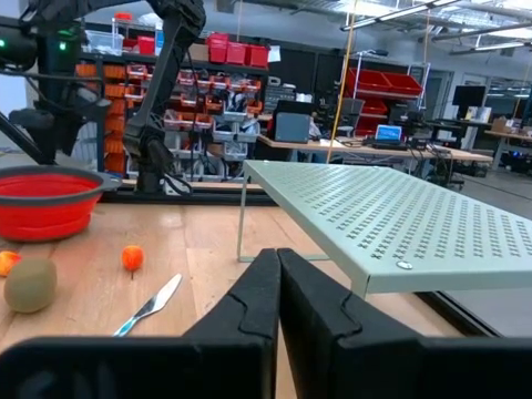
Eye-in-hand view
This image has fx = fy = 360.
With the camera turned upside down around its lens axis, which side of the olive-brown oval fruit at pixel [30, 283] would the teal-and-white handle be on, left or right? left
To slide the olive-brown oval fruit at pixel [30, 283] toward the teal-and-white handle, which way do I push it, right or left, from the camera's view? right
